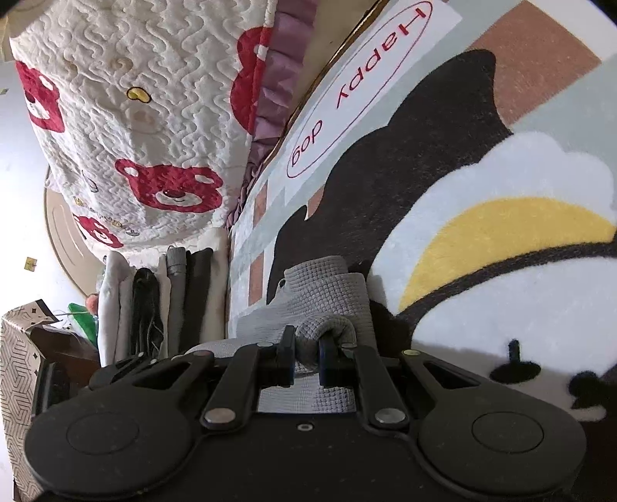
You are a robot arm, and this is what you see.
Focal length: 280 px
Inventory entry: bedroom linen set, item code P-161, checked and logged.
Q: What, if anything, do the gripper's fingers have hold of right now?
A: A grey textured cloth
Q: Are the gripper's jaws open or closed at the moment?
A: Closed, pinched together
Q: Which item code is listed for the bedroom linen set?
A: P-161
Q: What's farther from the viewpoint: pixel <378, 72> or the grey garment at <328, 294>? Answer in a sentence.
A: Comparing how far pixel <378, 72> and the grey garment at <328, 294> are from the camera, the farther is pixel <378, 72>.
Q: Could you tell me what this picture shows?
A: A black gripper pinches a grey textured cloth over a cartoon-patterned bed cover reading "Happy dog", with a quilted bedspread printed with red bears and a row of folded fabric items nearby.
